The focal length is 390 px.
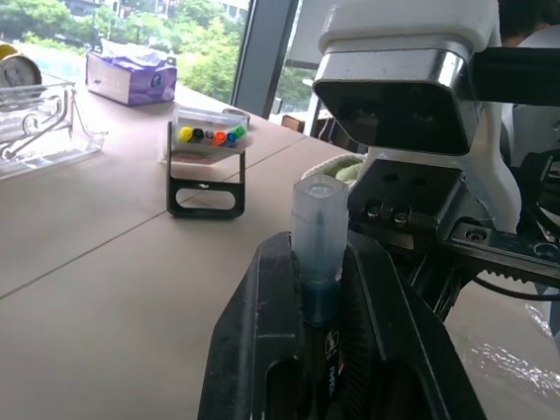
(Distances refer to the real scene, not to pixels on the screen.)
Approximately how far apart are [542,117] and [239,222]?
26.4 cm

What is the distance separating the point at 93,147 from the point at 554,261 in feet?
1.434

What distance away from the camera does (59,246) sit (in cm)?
28.1

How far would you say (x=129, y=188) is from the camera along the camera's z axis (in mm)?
380

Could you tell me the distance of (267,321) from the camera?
2.42 inches

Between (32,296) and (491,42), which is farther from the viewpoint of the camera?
(32,296)

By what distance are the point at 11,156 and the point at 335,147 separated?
0.505m

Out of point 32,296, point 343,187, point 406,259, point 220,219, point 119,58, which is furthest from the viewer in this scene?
point 119,58

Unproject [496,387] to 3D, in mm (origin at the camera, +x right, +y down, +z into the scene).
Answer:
(162, 134, 286)

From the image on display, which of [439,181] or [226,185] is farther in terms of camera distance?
[226,185]

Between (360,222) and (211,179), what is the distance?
1.026ft

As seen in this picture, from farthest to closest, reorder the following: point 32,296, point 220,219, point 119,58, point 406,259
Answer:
point 119,58
point 220,219
point 32,296
point 406,259

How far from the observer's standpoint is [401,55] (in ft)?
0.308

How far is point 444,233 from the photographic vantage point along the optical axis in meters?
0.124

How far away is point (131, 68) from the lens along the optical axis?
1.968ft

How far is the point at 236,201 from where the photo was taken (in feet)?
1.286

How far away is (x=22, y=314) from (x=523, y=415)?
0.337 m

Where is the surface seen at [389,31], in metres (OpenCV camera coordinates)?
(0.027, -0.044, 0.096)

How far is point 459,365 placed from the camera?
59 millimetres

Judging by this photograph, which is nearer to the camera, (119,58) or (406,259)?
(406,259)

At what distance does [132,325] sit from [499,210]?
0.207m

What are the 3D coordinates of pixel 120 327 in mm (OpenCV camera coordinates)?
(-97, 71, 233)

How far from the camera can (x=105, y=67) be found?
61.1 centimetres
